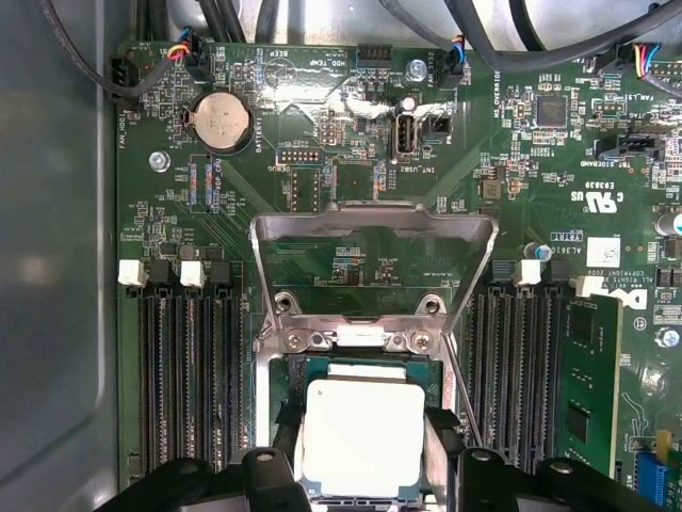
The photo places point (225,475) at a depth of 10.4 cm.
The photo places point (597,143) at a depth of 16.0 cm.
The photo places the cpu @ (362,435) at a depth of 15.2 cm.
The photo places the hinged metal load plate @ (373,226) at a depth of 16.0 cm.
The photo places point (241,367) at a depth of 16.0 cm.
